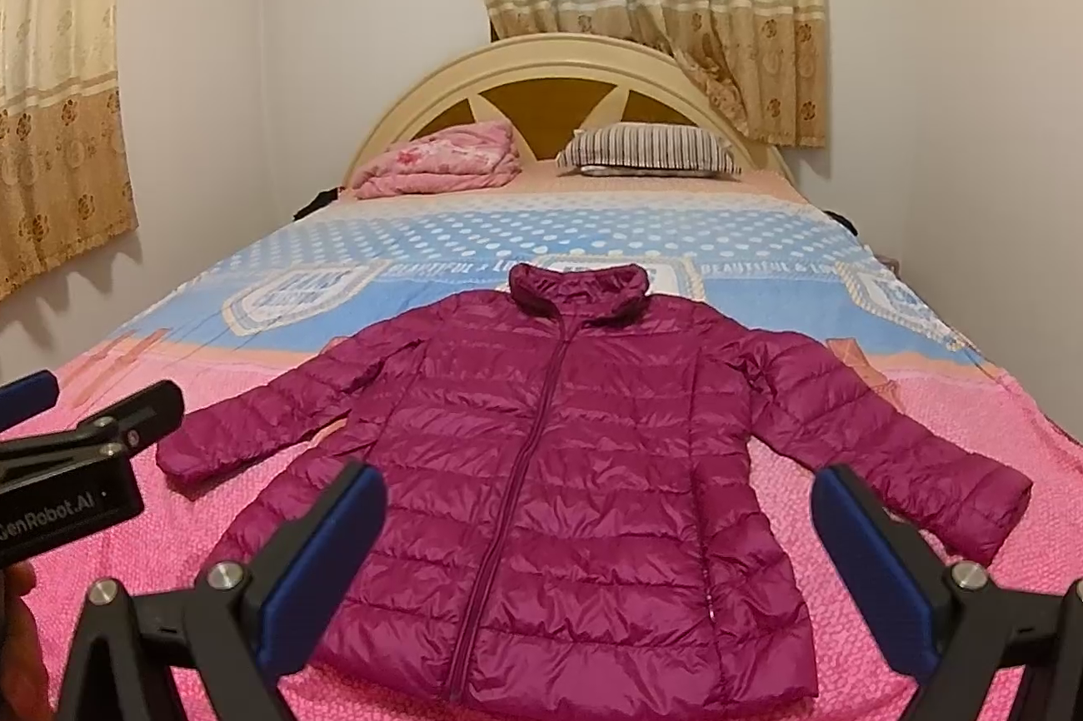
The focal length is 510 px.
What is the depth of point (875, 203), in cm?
200.7
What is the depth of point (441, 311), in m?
0.70
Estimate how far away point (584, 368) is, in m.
0.56
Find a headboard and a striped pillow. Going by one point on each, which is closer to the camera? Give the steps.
Headboard: at (551, 86), depth ≈ 191.3 cm
Striped pillow: at (639, 146), depth ≈ 170.5 cm
Compare the depths: 170.5 < 191.3
Closer to the camera: striped pillow
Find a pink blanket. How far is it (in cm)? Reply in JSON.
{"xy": [463, 157], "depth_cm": 165.7}
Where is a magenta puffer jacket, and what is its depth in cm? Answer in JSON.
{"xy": [578, 555], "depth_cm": 33.6}
